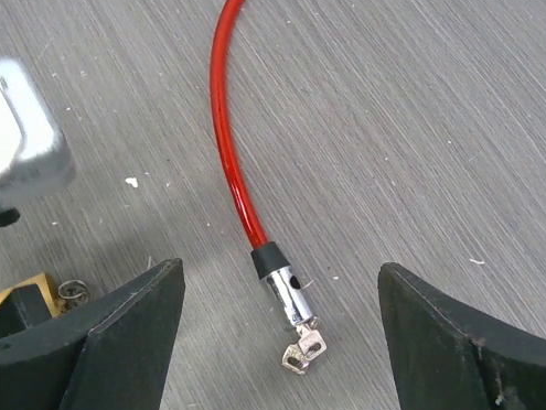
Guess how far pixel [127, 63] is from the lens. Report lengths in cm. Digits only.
36.8

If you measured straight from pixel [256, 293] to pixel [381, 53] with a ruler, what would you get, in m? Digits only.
0.237

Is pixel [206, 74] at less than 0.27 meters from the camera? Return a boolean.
False

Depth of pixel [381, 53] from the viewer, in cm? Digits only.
38.5

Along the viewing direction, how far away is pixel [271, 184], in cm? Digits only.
34.1

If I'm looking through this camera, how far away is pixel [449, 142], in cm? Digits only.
36.1

